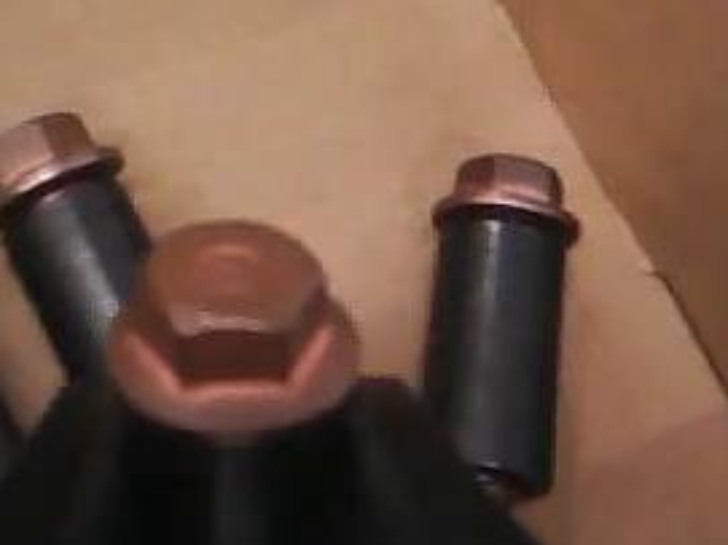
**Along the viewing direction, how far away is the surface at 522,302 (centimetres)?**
Roughly 18.3 cm.

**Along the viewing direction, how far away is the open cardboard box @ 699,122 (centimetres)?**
Roughly 19.5 cm.

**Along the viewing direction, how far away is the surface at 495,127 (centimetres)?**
Roughly 21.9 cm.

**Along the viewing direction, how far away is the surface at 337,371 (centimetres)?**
Roughly 10.0 cm.

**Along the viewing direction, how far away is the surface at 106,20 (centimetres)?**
Roughly 20.2 cm.

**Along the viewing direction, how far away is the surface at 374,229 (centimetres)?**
Roughly 20.7 cm.

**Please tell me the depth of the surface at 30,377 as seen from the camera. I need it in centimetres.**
Roughly 18.2 cm.

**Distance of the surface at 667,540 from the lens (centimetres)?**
Roughly 20.3 cm.

